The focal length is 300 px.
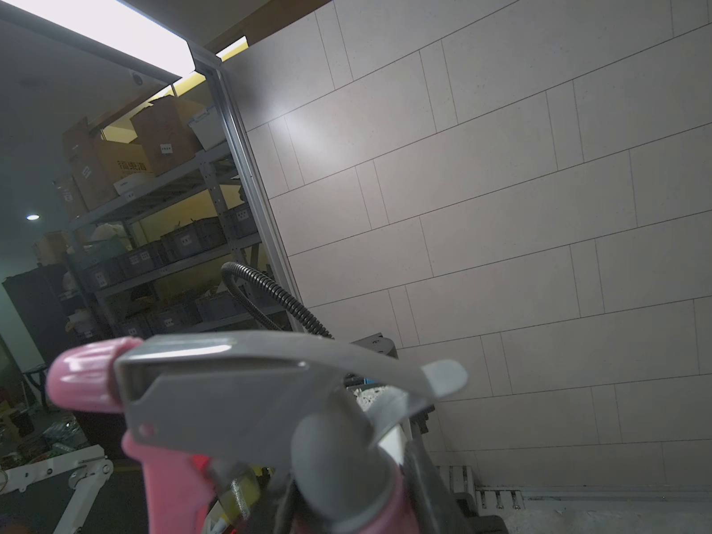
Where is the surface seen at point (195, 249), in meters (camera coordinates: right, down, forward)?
(-1.076, -0.101, 2.006)

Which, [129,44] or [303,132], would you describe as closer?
[129,44]

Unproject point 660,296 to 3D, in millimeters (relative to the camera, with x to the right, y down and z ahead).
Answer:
(510, 46, 502)

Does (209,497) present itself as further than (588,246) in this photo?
No

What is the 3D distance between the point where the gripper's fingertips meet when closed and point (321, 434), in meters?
0.023

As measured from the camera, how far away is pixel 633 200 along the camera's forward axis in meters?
0.488

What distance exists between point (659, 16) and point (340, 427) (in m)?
0.664

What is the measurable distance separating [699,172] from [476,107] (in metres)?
0.337

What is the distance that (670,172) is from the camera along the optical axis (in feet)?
1.536

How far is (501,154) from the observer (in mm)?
527

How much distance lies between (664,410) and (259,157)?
90.3cm

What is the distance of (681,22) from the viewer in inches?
17.03

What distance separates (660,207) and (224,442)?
0.666 metres

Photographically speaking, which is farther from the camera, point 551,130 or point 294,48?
point 294,48

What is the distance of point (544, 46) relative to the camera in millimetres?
480

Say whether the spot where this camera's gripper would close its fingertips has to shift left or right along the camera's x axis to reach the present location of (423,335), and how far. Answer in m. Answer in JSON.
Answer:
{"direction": "right", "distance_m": 0.144}

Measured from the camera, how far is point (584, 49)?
18.39 inches

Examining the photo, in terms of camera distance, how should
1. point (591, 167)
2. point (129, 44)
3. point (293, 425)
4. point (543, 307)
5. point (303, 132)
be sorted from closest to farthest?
1. point (293, 425)
2. point (129, 44)
3. point (591, 167)
4. point (543, 307)
5. point (303, 132)

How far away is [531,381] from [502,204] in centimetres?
33.4

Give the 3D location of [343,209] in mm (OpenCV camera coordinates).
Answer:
(-26, -108, 626)

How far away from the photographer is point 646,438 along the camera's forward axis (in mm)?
551

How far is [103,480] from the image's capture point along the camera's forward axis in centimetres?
76.7

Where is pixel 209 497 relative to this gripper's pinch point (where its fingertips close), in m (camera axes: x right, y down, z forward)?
(-0.051, 0.019, 0.007)

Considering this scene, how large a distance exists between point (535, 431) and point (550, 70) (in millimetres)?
621

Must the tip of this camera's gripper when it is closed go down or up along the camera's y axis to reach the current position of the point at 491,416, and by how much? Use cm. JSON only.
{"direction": "down", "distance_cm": 24.4}

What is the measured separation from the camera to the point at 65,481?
0.751 metres

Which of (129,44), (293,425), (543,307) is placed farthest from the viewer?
(543,307)
